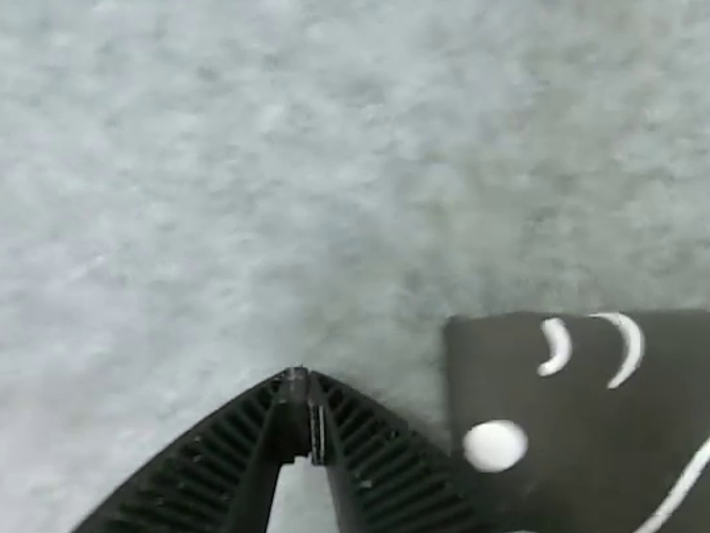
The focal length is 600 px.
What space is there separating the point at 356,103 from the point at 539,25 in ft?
0.145

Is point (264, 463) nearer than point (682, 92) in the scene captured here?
Yes

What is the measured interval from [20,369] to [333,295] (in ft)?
0.227

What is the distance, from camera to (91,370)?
0.128 meters

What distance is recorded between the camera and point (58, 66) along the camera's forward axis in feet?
0.409

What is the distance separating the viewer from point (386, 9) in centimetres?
13.2

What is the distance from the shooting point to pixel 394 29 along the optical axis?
0.132 metres

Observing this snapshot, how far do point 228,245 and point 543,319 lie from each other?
7.1cm

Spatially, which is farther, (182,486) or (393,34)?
(393,34)

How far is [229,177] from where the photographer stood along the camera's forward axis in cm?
12.9

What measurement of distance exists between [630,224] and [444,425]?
62mm

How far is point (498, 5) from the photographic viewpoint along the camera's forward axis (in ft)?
0.440

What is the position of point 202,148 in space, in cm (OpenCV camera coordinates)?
(-3.3, -2.5, 12.8)

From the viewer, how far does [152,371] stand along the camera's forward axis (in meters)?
0.129

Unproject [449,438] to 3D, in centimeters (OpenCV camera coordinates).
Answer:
(2.1, 3.9, 13.7)

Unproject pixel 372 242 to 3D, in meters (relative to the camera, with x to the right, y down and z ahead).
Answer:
(0.004, -0.005, 0.133)

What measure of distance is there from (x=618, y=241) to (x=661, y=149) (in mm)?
23

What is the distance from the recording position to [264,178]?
13.0 centimetres

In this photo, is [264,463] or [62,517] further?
[62,517]

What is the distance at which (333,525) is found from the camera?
134mm
